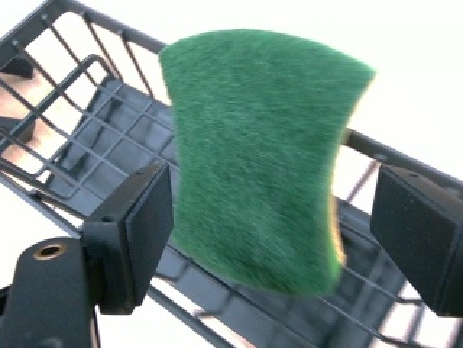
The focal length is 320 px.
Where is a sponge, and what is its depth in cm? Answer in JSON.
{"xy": [259, 174], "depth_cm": 11.3}
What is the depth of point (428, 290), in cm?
7.5
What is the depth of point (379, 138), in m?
0.23
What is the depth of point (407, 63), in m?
0.26
